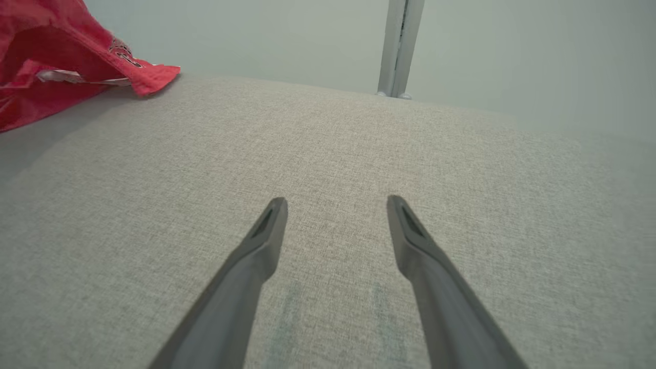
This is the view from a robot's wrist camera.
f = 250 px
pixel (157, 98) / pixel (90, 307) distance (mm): 274
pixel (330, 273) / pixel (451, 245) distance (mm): 80
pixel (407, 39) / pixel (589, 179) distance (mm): 502
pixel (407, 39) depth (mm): 588
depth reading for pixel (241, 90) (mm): 349
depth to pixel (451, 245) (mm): 162
